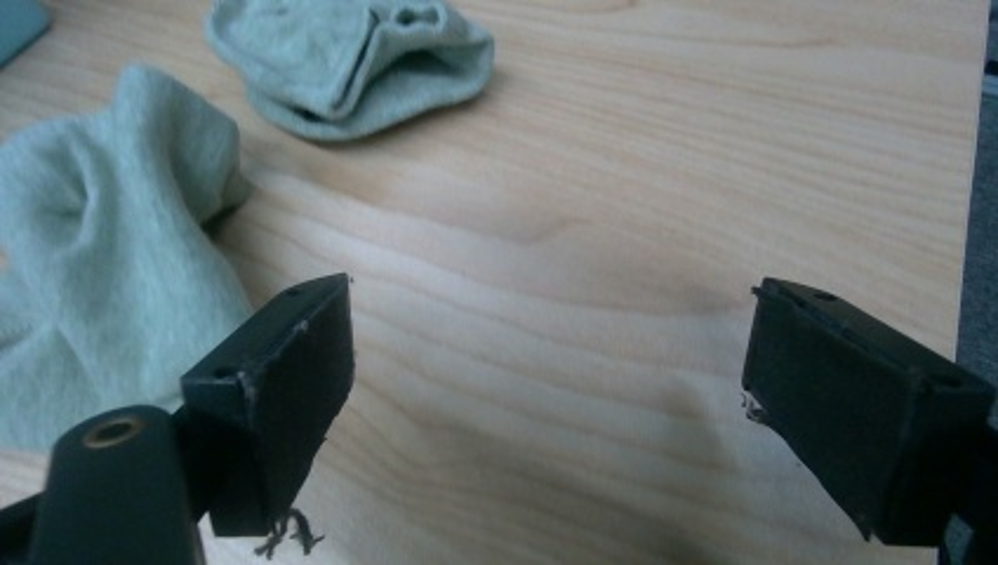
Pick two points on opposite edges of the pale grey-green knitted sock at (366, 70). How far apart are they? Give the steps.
Actual span ≈ 7.4 cm
Endpoints: (238, 70), (490, 70)
Span in pixels = 490 - 238 = 252 px
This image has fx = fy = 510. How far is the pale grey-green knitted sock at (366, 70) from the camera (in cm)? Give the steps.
Distance from the camera = focal length * actual span / span in pixels = 510 * 7.4 / 252 = 15.0 cm
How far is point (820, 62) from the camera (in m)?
0.161
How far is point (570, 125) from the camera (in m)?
0.157
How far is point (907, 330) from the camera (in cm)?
11.9
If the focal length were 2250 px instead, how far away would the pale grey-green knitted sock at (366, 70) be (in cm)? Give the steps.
Distance from the camera = focal length * actual span / span in pixels = 2250 * 7.4 / 252 = 66.1 cm
